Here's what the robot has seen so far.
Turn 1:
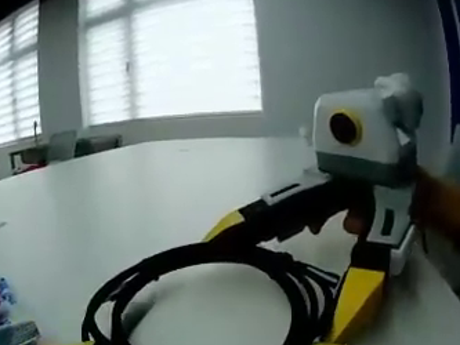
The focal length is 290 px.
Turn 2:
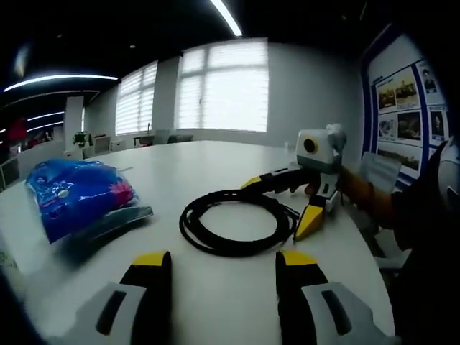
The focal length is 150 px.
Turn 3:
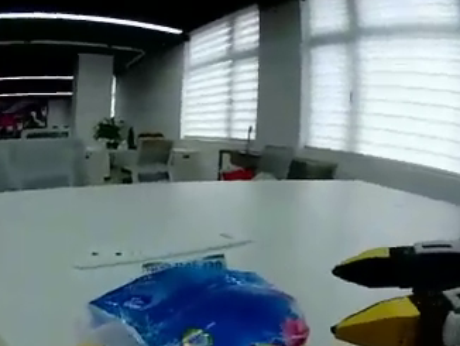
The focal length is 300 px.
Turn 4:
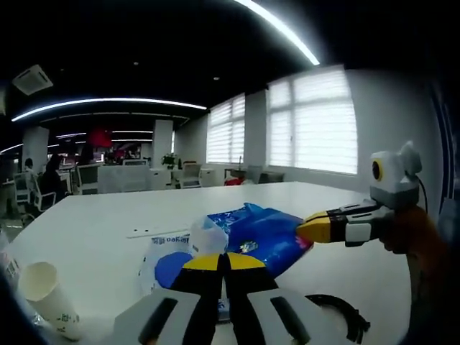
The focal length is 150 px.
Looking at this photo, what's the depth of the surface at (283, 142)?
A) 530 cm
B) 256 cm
B
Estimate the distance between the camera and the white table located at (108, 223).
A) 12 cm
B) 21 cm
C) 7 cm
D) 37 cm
D
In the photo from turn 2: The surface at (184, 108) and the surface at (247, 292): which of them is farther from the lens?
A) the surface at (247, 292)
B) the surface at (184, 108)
B
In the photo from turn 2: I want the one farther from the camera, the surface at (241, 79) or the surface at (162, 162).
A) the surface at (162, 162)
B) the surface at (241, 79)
B
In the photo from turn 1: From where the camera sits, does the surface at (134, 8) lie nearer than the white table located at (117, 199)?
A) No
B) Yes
A
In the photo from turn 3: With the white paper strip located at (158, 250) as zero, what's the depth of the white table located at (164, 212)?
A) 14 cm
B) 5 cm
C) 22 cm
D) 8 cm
C
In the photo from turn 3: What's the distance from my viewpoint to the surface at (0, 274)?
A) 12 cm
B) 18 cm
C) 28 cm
C
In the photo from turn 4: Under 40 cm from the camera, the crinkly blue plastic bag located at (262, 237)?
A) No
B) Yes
B
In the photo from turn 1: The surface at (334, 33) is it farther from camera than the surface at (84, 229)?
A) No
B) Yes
B
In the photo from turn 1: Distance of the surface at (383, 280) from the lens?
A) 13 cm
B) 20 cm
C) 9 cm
A
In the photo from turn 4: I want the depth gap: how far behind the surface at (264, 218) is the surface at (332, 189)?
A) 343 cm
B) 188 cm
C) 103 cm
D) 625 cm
C
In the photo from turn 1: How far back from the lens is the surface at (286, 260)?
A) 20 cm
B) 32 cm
A
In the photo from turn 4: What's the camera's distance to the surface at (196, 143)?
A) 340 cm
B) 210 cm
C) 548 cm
C
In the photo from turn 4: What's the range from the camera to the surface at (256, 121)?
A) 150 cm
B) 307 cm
B
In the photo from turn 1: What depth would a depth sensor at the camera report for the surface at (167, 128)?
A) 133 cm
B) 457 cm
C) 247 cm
C
